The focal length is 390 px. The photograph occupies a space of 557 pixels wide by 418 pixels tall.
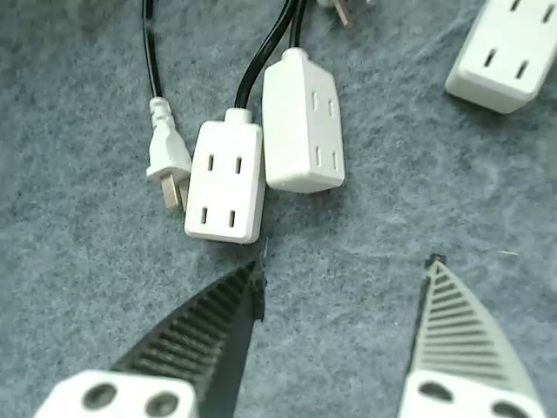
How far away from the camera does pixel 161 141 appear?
17.2 centimetres

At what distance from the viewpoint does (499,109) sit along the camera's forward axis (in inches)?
6.08

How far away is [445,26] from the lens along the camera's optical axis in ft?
0.541

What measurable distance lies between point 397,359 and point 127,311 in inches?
4.95

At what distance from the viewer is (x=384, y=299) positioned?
6.58 inches

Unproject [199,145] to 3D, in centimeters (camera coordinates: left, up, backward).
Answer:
(3.3, 2.6, -16.5)

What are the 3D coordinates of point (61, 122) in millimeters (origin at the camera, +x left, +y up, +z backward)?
(110, 44, -200)

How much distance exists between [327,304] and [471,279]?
0.195 feet

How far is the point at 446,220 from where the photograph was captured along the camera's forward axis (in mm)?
163

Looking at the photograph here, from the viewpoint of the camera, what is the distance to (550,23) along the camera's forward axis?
0.139 m

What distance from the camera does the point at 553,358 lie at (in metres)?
0.154

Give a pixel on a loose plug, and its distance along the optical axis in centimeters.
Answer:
(167, 161), 16.5 centimeters

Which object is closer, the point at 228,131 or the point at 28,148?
the point at 228,131

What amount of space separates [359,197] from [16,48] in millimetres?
195

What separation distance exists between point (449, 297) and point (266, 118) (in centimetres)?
9.0

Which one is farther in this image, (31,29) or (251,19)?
(31,29)

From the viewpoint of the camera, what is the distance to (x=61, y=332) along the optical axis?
0.646 ft
